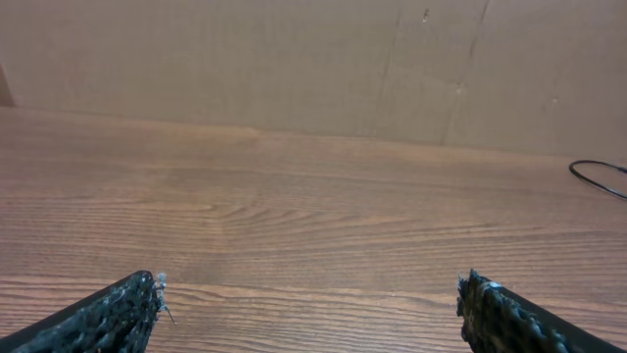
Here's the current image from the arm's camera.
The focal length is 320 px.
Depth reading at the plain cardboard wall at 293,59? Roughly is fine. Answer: around 22 in
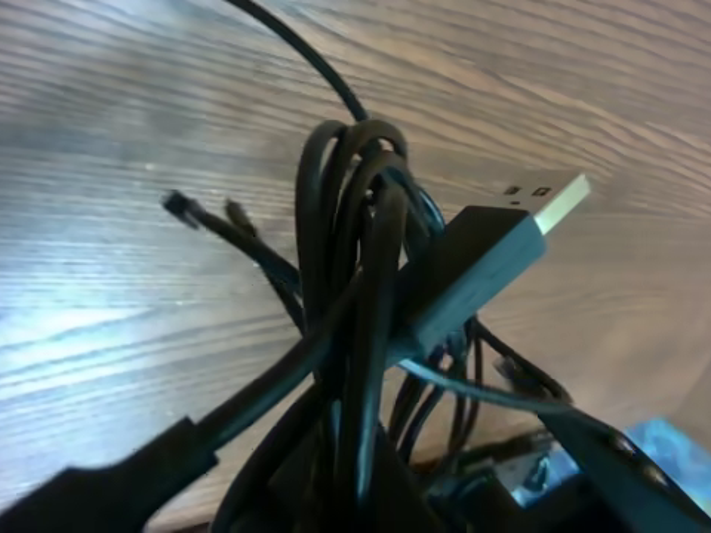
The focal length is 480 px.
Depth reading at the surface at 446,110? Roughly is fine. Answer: around 11 in
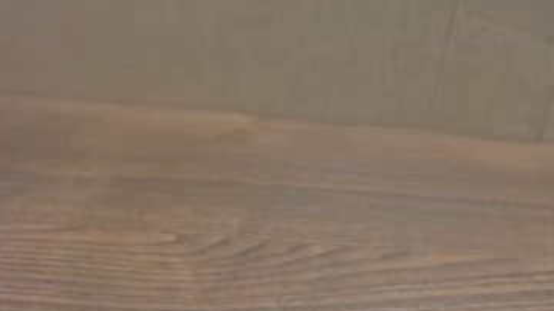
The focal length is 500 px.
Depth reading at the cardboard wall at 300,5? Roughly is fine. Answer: around 23 in
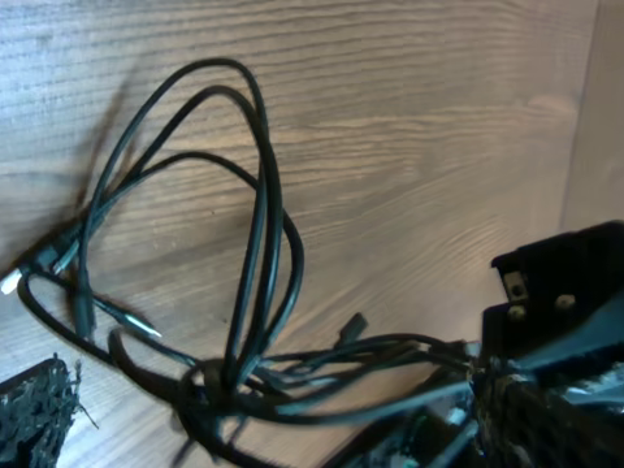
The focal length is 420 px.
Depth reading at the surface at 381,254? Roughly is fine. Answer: around 18 in
